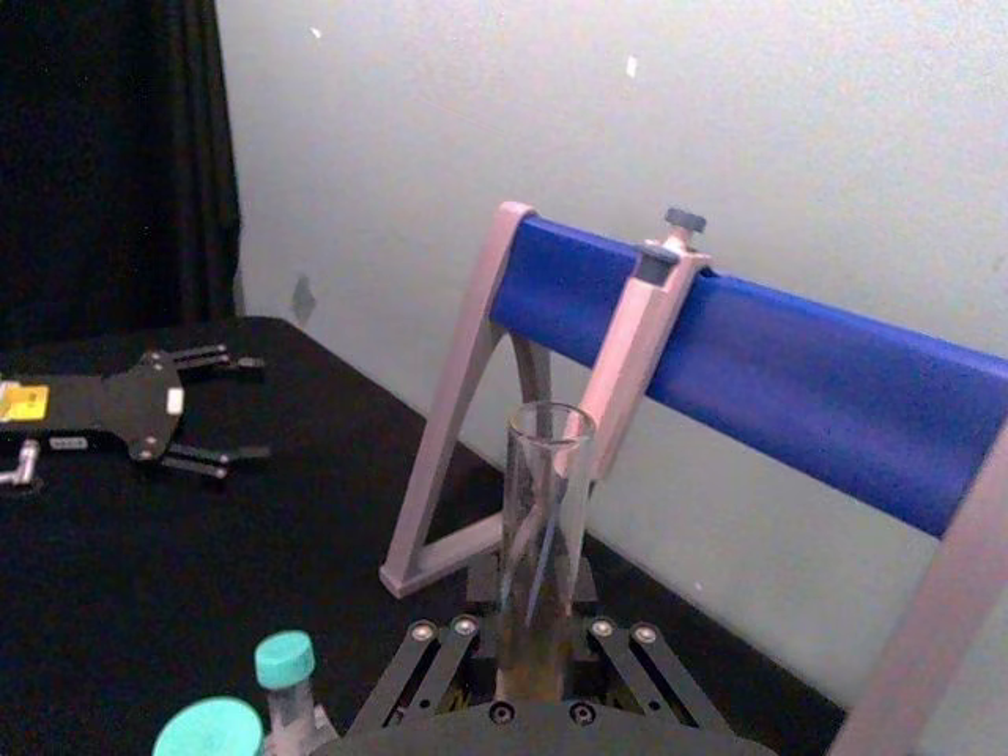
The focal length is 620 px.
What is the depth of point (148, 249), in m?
0.931
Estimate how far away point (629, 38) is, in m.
0.409
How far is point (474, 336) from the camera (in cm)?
38.6
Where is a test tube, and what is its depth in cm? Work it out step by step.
Pixel: (285, 657)
Opposite edges: (266, 693), (312, 693)
Apparent span = 312 - 266 = 46 px
Physical span: about 1.8 cm
Distance = focal length * physical span / apparent span = 620 * 1.8 / 46 = 24.3 cm
